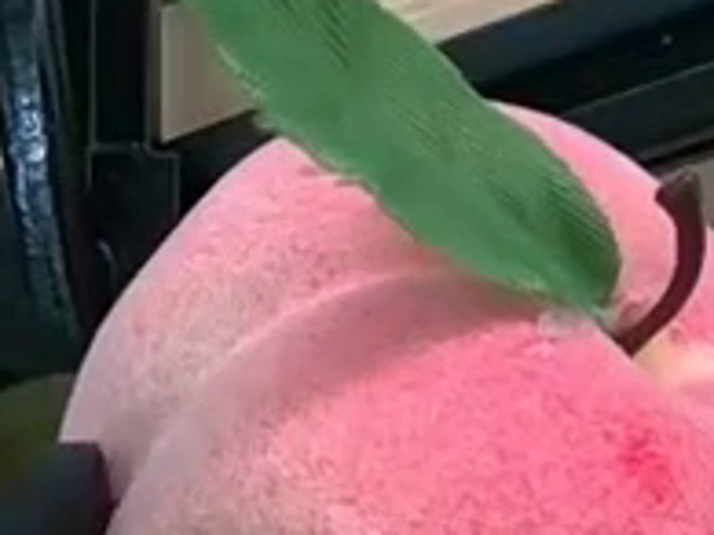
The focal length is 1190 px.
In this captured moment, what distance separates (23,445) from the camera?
15.8 centimetres

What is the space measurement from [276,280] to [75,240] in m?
0.042

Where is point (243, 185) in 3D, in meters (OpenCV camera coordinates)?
(-0.010, -0.007, 0.108)

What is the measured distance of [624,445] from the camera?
0.294ft

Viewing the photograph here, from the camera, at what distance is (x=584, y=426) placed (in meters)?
0.090

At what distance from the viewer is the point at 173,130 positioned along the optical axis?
148 millimetres

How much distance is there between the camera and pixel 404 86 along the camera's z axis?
0.321 feet

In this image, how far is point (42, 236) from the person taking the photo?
0.134m

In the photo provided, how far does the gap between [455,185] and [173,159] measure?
5.7 centimetres

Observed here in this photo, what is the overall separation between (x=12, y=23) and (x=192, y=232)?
44mm

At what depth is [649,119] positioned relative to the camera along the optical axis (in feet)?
0.446

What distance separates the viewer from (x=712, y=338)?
0.323 ft

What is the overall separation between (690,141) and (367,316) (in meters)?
0.057

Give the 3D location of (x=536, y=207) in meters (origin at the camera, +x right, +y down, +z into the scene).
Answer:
(0.015, -0.005, 0.097)

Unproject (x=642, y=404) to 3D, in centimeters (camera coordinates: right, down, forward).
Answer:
(2.2, 1.1, 9.2)

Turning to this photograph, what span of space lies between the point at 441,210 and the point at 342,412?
1.8 cm

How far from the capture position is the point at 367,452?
0.296ft
